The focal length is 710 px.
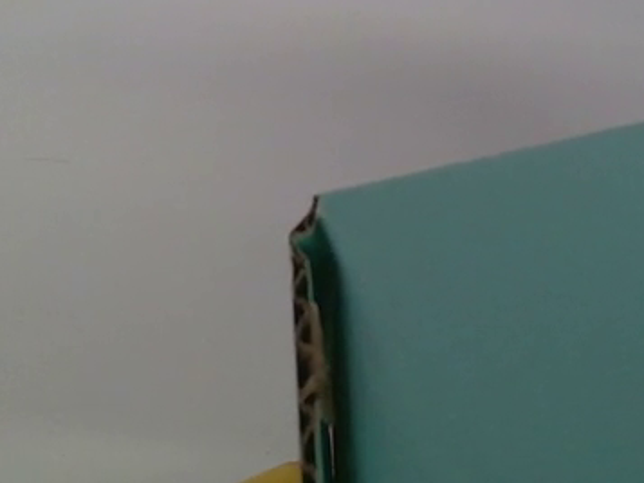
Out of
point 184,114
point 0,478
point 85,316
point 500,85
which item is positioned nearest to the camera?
point 0,478

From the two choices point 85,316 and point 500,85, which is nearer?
point 85,316

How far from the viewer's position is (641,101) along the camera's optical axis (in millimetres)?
392

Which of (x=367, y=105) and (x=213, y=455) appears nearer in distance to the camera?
(x=213, y=455)

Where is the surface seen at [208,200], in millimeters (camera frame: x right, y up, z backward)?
(-49, 18, -307)

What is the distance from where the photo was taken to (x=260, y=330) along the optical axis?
0.929 ft

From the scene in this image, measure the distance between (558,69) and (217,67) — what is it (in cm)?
18.9

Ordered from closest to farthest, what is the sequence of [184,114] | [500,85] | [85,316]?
[85,316] → [184,114] → [500,85]

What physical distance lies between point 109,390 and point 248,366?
0.052 metres

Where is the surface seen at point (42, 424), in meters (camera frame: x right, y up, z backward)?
(-0.099, -0.065, -0.250)

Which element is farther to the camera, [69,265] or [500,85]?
[500,85]

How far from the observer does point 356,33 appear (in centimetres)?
37.3

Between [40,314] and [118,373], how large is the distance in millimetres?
38

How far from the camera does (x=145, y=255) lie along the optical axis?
11.38 inches

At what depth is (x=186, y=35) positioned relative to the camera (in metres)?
0.349

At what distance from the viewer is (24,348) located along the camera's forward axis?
10.31 inches

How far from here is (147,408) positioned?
260 millimetres

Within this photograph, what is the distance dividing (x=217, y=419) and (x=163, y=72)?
0.547ft

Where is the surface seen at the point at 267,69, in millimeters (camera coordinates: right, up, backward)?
(-27, 85, -349)

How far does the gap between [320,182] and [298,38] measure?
0.088 m

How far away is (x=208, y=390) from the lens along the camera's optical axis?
26.8cm

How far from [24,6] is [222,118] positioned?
112 millimetres

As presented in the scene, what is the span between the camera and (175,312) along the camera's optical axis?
0.280 metres
